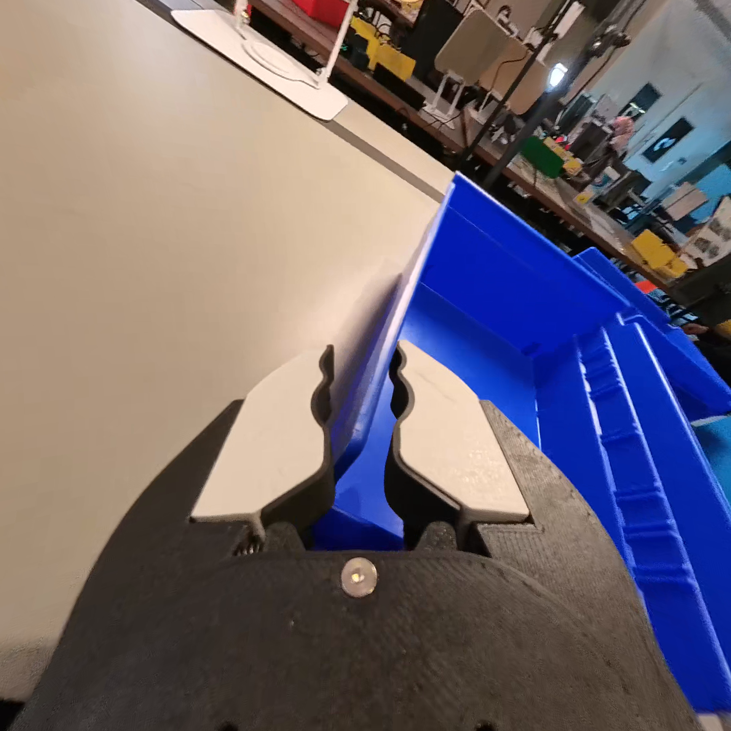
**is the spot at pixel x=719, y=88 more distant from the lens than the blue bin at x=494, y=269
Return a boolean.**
true

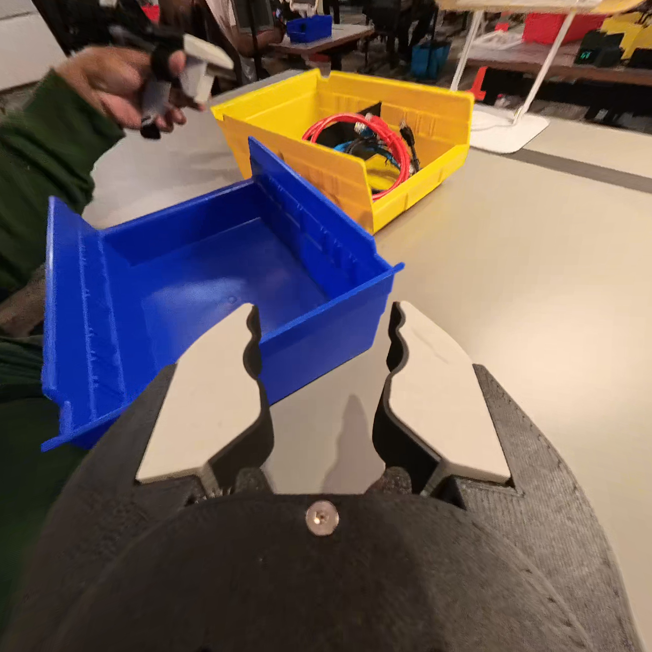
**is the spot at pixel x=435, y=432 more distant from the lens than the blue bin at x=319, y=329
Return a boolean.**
false

